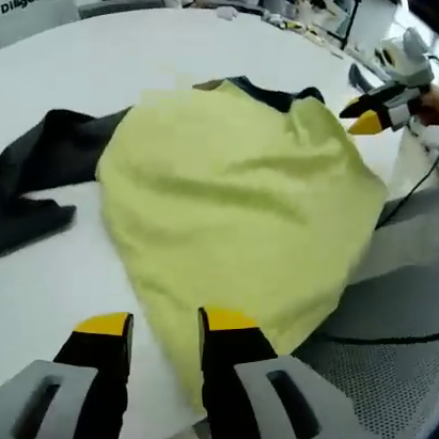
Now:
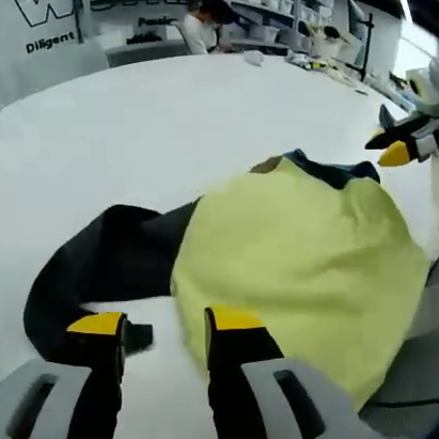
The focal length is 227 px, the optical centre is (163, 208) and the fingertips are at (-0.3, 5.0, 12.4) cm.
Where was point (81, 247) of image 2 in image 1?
[24, 146]
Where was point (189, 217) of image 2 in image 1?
[120, 120]
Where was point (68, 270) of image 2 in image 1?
[11, 166]
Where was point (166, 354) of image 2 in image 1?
[84, 231]
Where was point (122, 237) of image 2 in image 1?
[59, 136]
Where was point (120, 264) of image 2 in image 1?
[54, 158]
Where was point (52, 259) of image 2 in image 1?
out of view
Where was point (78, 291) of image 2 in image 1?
[18, 183]
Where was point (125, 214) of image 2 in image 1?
[64, 117]
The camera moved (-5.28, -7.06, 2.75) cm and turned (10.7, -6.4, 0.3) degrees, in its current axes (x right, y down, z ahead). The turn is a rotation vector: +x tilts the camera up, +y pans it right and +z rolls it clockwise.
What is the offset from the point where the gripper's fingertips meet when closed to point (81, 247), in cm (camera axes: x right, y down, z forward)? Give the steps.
Match in image 1: (24, 146)
Lens distortion: too large to triangulate
Estimated depth ≈ 21.7 cm
Right of the camera ≈ -8.3 cm
Down from the camera ≈ 3.9 cm
From the fingertips = (right, down, depth) - fingertips = (-8.3, 3.9, 21.7) - (-0.3, 5.0, 12.4) = (-8.0, -1.1, 9.3) cm
Is that point where the fingertips would close? no
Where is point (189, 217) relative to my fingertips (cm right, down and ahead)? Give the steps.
Match in image 1: (120, 120)
Lens distortion: too large to triangulate
Estimated depth ≈ 26.8 cm
Right of the camera = (x - centre x) × depth / focal length = (189 - 163) × 26.8 / 227 = 3.1 cm
Down from the camera = (y - centre y) × depth / focal length = (217 - 208) × 26.8 / 227 = 1.1 cm
From the fingertips = (right, down, depth) - fingertips = (3.1, 1.1, 26.8) - (-0.3, 5.0, 12.4) = (3.4, -3.9, 14.4) cm
Is that point where the fingertips would close? no
